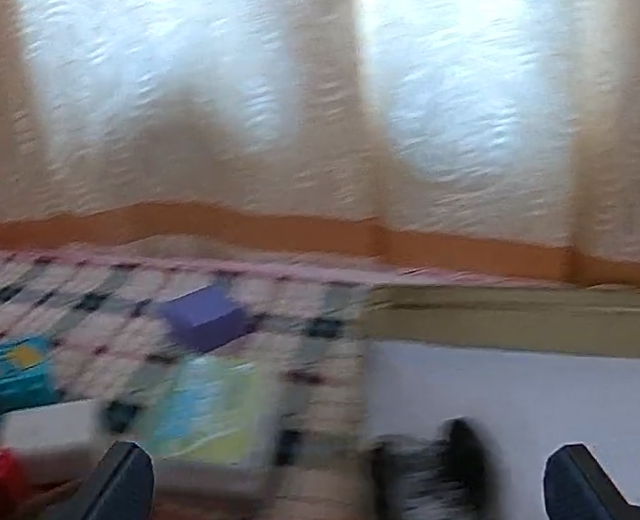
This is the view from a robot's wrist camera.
Which one's nearer, the gold tray at (600, 314) or the flat pale-green packet at (220, 416)? Reply in plain English.
Answer: Should be the flat pale-green packet.
hey which is further back, the small white box at (51, 439) or the surface at (403, 242)
Reply in plain English.
Answer: The surface at (403, 242), it's more distant.
The surface at (557, 46) is less than 70 cm from camera, true?
Answer: Yes
I need to know if the surface at (178, 231) is closer than 100 cm to the camera.
Answer: Yes
Tell me how far into the scene the surface at (543, 360) sits, measured from the camera. I need it in centimeters. Reply in plain English.
Answer: About 27.9 cm from the camera.
